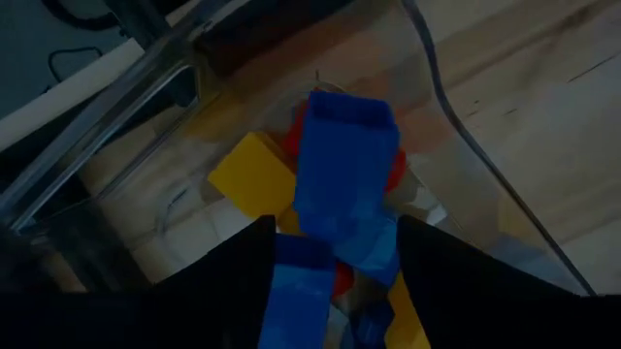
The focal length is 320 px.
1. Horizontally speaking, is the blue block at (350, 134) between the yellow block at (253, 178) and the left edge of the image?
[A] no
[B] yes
A
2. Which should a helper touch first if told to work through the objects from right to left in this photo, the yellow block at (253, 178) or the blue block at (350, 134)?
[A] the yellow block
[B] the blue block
B
